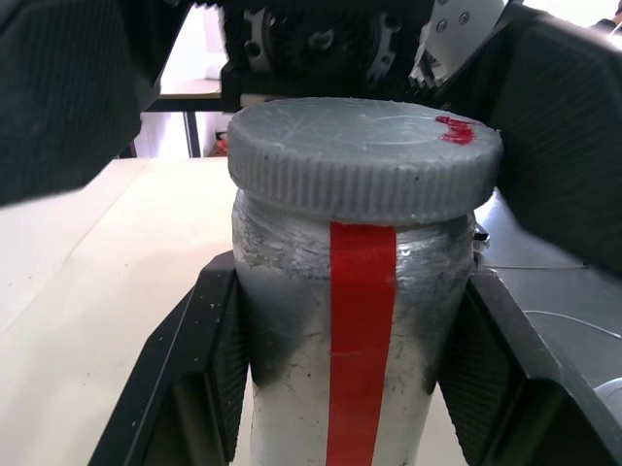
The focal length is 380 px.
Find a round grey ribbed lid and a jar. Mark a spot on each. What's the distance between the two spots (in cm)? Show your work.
Round grey ribbed lid: pixel (335, 159), depth ≈ 5.4 cm
Jar: pixel (360, 194), depth ≈ 5.5 cm
Difference across the image ≈ 0.6 cm
Depth difference = 5.5 − 5.4 = 0.1 cm
Distance = √(difference across the image² + depth difference²) = √(0.6² + 0.1²) = 0.6 cm
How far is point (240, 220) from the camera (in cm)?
6.8
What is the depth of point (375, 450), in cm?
7.7
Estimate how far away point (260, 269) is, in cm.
6.6
